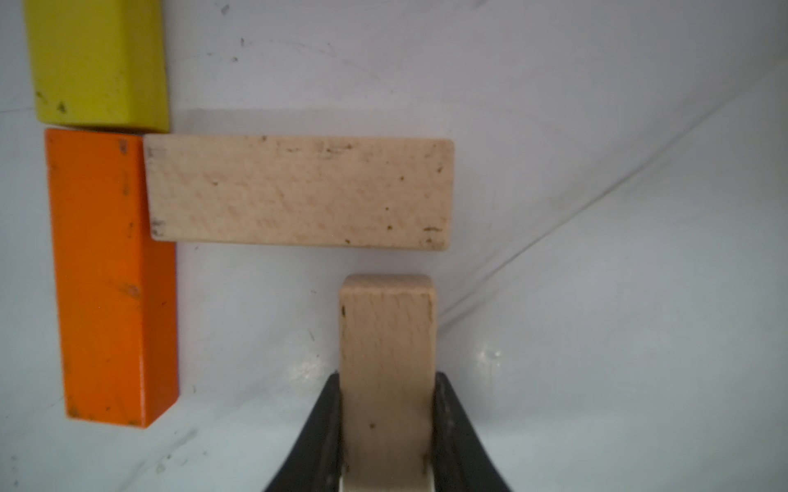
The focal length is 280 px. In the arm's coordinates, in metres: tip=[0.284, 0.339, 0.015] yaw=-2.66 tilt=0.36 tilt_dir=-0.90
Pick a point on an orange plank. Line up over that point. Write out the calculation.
Orange plank: at (110, 276)
Where the gripper would land: (386, 393)
Error right in the image ~ -0.084 m
Error up in the image ~ 0.040 m
Image right, in the arm's axes = (cos(yaw), sin(yaw)) = (cos(-2.66), sin(-2.66)) = (-0.886, -0.463)
Image up, in the arm's axes = (-sin(yaw), cos(yaw)) = (0.463, -0.886)
Move = error right * image right + error up * image up = -0.084 * (-0.886, -0.463) + 0.040 * (0.463, -0.886) = (0.093, 0.003) m
Goal = tip + move = (0.284, 0.339) + (0.093, 0.003) = (0.377, 0.342) m
Distance to move = sqrt(0.093**2 + 0.003**2) = 0.093 m
Lined up before moving (within 0.02 m)? 0.093 >= 0.02, so no
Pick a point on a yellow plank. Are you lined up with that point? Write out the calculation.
Yellow plank: at (98, 64)
Where the gripper would land: (386, 393)
Error right in the image ~ -0.080 m
Error up in the image ~ 0.097 m
Image right, in the arm's axes = (cos(yaw), sin(yaw)) = (cos(-2.66), sin(-2.66)) = (-0.886, -0.463)
Image up, in the arm's axes = (-sin(yaw), cos(yaw)) = (0.463, -0.886)
Move = error right * image right + error up * image up = -0.080 * (-0.886, -0.463) + 0.097 * (0.463, -0.886) = (0.116, -0.049) m
Goal = tip + move = (0.284, 0.339) + (0.116, -0.049) = (0.400, 0.290) m
Distance to move = sqrt(0.116**2 + (-0.049)**2) = 0.126 m
Lined up (within 0.02 m)? 0.126 >= 0.02, so no
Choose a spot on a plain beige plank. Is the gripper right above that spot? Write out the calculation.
Plain beige plank: at (385, 324)
Where the gripper would land: (386, 393)
Error right in the image ~ 0.001 m
Error up in the image ~ 0.030 m
Image right, in the arm's axes = (cos(yaw), sin(yaw)) = (cos(-2.66), sin(-2.66)) = (-0.886, -0.463)
Image up, in the arm's axes = (-sin(yaw), cos(yaw)) = (0.463, -0.886)
Move = error right * image right + error up * image up = 0.001 * (-0.886, -0.463) + 0.030 * (0.463, -0.886) = (0.013, -0.027) m
Goal = tip + move = (0.284, 0.339) + (0.013, -0.027) = (0.297, 0.312) m
Distance to move = sqrt(0.013**2 + (-0.027)**2) = 0.030 m
Lined up (within 0.02 m)? 0.030 >= 0.02, so no
